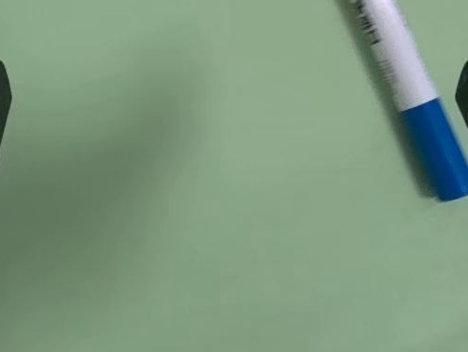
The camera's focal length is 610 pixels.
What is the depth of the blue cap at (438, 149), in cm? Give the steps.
Actual span ~ 3.7 cm
Edge pixels: (420, 106), (460, 198)
Span in pixels = sqrt((460 - 420)**2 + (198 - 106)**2) = 100 px
Distance = focal length * actual span / span in pixels = 610 * 3.7 / 100 = 22.6 cm
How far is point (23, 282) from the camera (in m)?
0.230
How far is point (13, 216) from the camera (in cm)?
23.4
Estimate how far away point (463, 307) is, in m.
0.235
